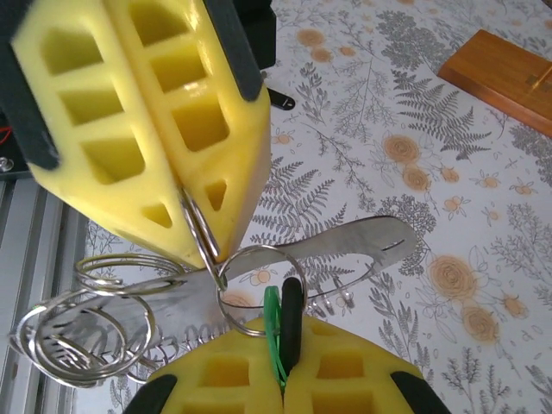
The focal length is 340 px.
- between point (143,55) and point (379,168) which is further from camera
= point (379,168)
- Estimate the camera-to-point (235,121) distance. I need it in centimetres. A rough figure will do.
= 7
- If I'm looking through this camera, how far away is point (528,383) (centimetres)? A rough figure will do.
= 25
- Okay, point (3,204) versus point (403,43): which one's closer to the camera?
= point (3,204)
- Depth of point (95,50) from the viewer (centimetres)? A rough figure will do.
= 7
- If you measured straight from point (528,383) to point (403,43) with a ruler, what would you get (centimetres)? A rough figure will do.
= 43
